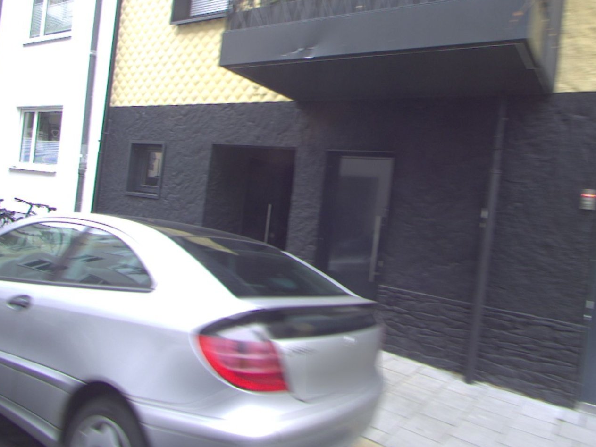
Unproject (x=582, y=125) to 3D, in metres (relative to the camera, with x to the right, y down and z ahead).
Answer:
(2.83, -0.94, 4.41)

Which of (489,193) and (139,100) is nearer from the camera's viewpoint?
(489,193)

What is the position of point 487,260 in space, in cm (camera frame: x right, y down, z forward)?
(199, 38, 473)

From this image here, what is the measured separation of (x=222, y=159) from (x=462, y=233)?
4125 millimetres

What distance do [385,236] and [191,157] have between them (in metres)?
3.61

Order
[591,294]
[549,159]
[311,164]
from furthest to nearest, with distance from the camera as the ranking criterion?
[311,164] → [549,159] → [591,294]

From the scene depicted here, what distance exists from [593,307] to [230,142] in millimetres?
5271

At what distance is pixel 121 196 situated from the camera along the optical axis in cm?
869

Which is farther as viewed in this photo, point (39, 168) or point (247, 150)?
point (39, 168)

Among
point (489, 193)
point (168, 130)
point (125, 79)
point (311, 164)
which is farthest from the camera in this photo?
point (125, 79)

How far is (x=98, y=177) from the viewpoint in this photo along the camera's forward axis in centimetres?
891

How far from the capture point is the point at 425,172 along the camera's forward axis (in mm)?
5353

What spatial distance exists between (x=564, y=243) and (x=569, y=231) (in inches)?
5.7

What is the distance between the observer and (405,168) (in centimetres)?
551

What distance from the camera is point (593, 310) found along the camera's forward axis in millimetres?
4513

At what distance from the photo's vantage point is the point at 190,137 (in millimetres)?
7760

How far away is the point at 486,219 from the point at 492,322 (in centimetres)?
104

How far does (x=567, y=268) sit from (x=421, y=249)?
60.6 inches

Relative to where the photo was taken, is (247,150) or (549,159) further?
(247,150)

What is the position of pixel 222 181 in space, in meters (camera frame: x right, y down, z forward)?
(-1.19, -0.65, 7.60)

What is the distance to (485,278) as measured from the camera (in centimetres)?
473

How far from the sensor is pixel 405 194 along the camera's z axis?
548cm

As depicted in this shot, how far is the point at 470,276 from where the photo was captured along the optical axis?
16.2 feet
